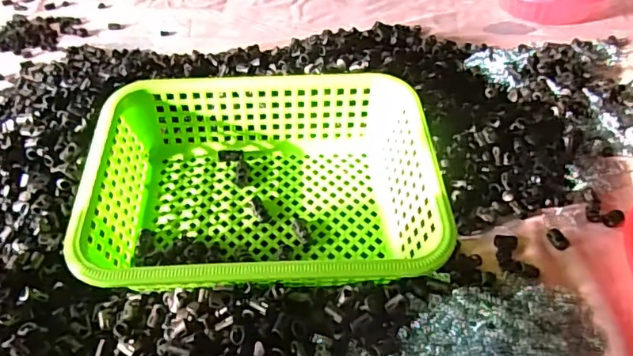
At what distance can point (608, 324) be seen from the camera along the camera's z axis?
16.87 inches

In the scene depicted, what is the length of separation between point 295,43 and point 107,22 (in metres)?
0.428

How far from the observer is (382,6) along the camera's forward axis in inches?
35.47

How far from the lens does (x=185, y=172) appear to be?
20.43 inches

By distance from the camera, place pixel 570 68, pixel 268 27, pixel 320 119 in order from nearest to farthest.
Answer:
pixel 320 119
pixel 570 68
pixel 268 27

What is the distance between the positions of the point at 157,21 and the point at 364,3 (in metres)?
0.373

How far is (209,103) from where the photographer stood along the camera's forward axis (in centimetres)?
50.6

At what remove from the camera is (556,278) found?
0.465 m

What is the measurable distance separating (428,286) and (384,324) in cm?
5.0

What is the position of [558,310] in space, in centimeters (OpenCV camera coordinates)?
(19.9, 10.9, 43.5)

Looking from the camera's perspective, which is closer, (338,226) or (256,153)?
(338,226)

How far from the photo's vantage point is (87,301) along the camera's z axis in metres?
0.427

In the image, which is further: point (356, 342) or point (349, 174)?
point (349, 174)

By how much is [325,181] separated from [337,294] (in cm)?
13.7

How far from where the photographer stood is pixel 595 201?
1.751ft

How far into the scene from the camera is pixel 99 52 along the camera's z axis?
779 mm

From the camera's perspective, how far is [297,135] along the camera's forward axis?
21.16 inches

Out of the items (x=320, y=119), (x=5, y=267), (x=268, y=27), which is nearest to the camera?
(x=5, y=267)

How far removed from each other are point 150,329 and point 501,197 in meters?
0.361

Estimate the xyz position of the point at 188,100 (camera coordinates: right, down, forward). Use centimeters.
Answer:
(-13.0, -7.8, 50.1)

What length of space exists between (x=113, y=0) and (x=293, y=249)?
732 millimetres

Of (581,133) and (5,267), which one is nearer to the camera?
(5,267)

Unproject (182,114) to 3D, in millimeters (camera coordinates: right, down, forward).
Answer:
(-139, -66, 510)
